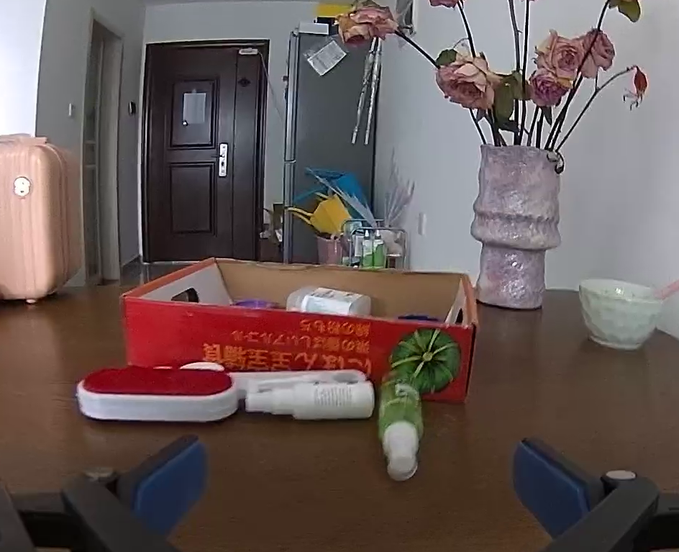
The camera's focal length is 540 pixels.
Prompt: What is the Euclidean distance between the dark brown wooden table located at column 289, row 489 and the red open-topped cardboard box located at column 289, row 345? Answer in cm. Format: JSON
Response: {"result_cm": 16.3}

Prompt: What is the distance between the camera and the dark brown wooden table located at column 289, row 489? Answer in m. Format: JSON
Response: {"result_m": 0.311}

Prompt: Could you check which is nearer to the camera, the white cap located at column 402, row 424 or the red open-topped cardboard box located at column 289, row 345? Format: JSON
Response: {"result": "white cap"}

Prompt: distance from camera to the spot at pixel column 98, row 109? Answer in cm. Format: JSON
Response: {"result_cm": 389.4}

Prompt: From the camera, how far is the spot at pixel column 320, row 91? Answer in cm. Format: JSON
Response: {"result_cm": 321.0}

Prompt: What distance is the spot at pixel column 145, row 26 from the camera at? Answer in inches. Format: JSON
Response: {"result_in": 178.4}

